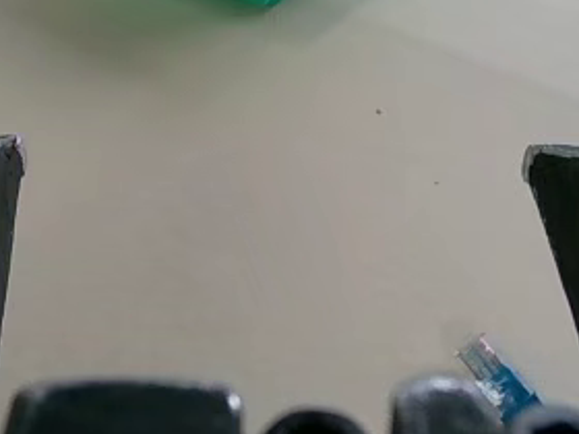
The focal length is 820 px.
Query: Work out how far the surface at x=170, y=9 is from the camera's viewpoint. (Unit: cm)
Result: Approx. 32.7 centimetres.
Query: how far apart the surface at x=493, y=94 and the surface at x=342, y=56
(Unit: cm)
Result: Approx. 5.7 centimetres.
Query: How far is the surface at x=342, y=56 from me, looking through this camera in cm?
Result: Approx. 30.8 centimetres.
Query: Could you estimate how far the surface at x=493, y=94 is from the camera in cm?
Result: Approx. 29.1 centimetres.
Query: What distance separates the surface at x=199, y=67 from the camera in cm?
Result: Approx. 30.8 centimetres.
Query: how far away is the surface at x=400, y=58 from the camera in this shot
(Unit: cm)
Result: Approx. 30.6 centimetres.
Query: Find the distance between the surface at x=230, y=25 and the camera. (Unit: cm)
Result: Approx. 32.1 centimetres.
